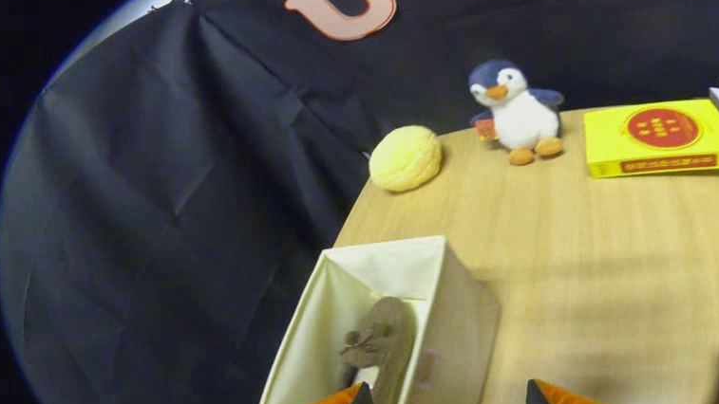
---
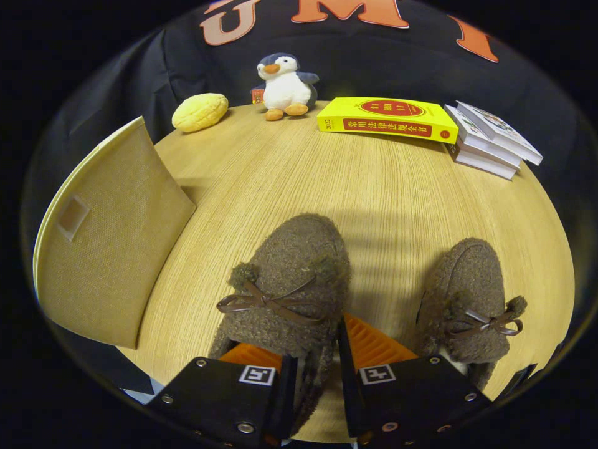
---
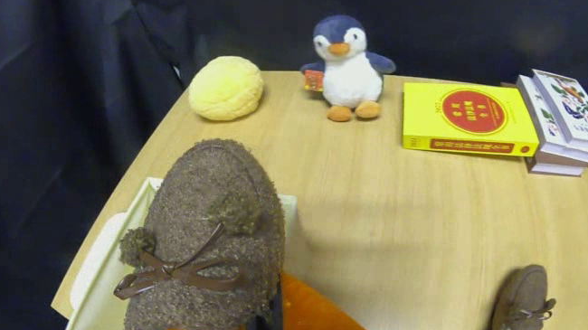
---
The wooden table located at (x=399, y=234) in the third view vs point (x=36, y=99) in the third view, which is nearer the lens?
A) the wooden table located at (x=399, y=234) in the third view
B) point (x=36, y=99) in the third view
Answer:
A
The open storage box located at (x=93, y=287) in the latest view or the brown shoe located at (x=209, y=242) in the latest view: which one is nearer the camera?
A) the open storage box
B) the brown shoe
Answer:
B
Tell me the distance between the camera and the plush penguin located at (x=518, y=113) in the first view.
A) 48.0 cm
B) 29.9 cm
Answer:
A
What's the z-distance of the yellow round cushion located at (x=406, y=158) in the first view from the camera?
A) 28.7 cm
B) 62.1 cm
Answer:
B
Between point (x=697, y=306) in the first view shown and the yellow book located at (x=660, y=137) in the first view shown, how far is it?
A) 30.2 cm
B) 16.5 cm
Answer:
A
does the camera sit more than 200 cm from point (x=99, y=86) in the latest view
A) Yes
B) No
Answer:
B
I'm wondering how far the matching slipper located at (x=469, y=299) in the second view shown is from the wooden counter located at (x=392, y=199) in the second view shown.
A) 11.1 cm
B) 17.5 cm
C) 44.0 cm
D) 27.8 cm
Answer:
B
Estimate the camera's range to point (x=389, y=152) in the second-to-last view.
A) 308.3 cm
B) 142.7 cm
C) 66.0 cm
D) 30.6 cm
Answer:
D
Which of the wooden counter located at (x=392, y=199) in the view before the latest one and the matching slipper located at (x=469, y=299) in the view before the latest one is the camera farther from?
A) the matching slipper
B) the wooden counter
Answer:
B
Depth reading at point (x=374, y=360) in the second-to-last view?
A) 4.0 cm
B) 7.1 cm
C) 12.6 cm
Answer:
B
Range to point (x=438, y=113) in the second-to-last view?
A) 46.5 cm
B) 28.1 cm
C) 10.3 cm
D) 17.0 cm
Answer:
B
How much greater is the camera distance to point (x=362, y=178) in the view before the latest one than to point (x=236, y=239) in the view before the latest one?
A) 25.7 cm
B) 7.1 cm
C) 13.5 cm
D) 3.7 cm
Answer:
D
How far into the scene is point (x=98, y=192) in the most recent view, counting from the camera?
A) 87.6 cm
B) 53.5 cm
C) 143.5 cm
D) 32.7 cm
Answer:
A
